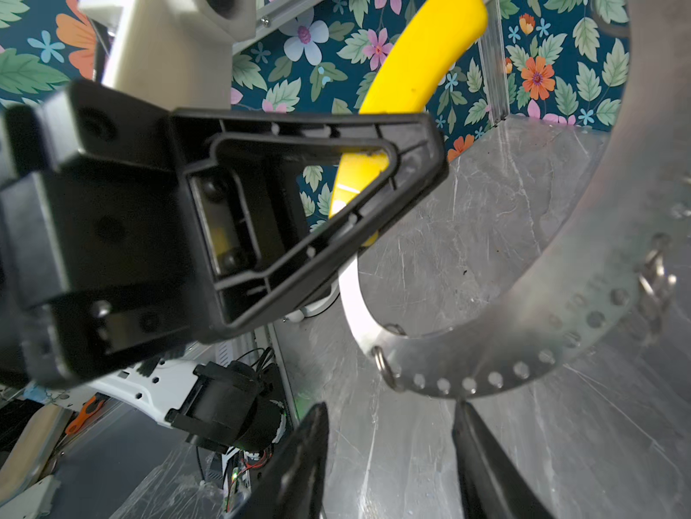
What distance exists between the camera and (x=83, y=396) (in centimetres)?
70.9

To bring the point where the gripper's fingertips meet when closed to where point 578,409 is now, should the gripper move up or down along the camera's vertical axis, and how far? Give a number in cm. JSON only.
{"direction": "down", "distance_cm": 10.2}

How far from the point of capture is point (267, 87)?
0.542 meters

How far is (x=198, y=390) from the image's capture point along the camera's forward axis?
0.360 meters

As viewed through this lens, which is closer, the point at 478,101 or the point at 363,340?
the point at 363,340

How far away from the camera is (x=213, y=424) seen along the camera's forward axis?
0.351 meters

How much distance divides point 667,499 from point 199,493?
54.2cm

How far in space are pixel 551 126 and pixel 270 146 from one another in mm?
705

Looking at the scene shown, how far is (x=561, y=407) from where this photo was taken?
287 mm

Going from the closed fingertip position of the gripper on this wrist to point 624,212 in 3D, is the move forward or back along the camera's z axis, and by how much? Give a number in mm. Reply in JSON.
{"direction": "back", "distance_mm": 36}

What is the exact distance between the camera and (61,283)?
72 millimetres

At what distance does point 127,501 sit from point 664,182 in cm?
70.7

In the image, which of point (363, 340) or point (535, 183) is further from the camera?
point (535, 183)

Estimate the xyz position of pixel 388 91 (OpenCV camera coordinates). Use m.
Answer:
(0.013, -0.047, 0.085)

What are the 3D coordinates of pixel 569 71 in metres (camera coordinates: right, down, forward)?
(0.442, -0.350, 0.505)

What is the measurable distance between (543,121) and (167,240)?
2.524 feet

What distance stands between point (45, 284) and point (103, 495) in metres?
0.670

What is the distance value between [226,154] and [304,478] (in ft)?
0.289

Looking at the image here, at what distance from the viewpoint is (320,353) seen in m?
0.505

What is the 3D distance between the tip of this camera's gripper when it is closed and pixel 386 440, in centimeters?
31.9

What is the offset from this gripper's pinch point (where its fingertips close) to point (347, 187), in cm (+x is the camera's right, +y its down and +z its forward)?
(-1.2, -7.0, 0.1)

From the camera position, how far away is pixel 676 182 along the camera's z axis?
0.054 m

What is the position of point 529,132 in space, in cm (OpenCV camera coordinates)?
(41.2, -26.6, 59.0)

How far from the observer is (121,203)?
0.084 meters

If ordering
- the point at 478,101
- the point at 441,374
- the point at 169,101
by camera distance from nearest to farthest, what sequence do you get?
the point at 441,374, the point at 169,101, the point at 478,101

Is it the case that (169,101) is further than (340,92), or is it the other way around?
(340,92)

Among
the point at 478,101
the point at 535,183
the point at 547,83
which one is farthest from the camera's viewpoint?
the point at 478,101
